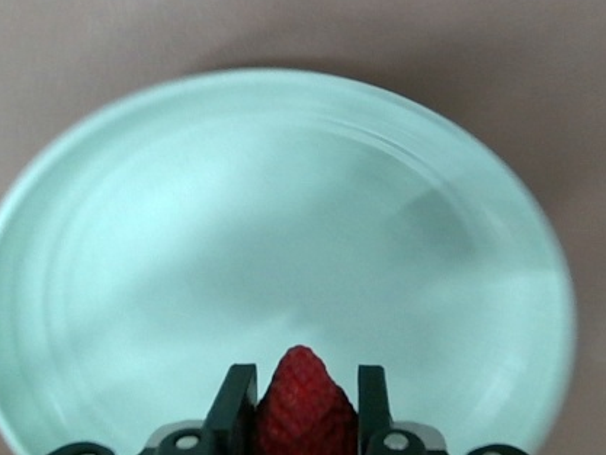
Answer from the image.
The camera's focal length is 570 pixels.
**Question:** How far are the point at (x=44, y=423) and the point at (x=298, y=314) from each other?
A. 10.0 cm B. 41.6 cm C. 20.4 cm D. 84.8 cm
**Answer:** A

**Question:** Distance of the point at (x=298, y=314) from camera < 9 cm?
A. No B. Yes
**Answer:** A

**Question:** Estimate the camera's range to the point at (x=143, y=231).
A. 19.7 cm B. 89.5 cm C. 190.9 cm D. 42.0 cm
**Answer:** A

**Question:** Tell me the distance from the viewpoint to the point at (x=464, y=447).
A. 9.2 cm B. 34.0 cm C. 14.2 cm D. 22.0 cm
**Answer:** D

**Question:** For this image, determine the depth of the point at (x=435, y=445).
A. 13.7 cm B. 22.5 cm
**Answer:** A

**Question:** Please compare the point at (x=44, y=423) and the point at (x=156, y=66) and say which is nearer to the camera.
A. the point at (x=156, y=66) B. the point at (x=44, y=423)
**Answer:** A

